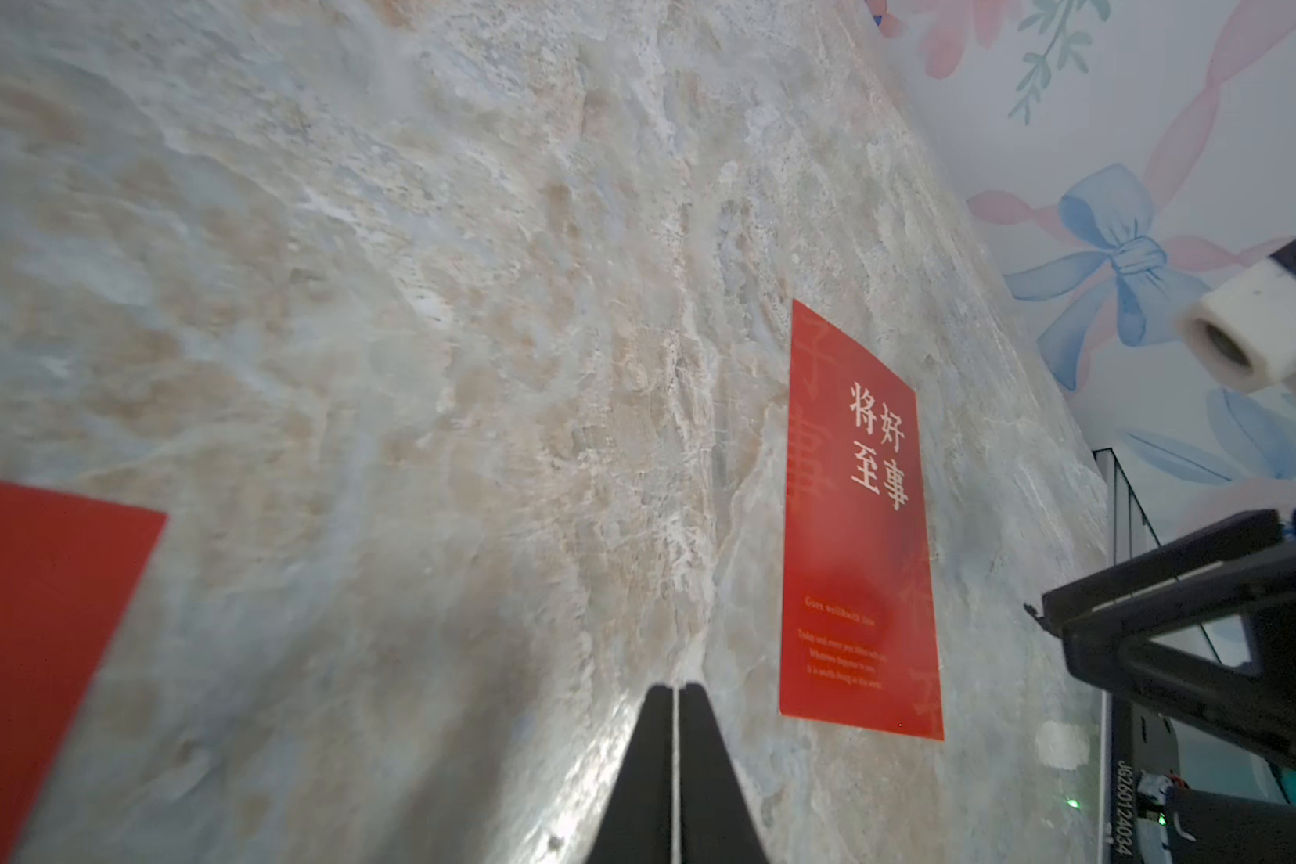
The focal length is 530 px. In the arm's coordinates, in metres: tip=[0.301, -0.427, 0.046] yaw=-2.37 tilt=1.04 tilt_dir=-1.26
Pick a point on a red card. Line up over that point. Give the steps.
Red card: pixel (858, 597)
Going straight down, the gripper lands at: (588, 693)
Offset right in the picture ≈ 0.109 m
Offset up in the picture ≈ 0.026 m
Picture right, in the arm's axes = (cos(yaw), sin(yaw)) = (cos(-2.37), sin(-2.37)) = (-0.717, -0.697)
Picture up, in the arm's axes = (-sin(yaw), cos(yaw)) = (0.697, -0.717)
Move = offset right · picture right + offset up · picture up = 0.109 · (-0.717, -0.697) + 0.026 · (0.697, -0.717) = (-0.060, -0.095) m
Target = tip + move = (0.301, -0.427) + (-0.060, -0.095) = (0.241, -0.522) m
Distance to move = √((-0.060)² + (-0.095)²) = 0.112 m
Lined up already (within 0.02 m)? 0.112 ≥ 0.02, so no
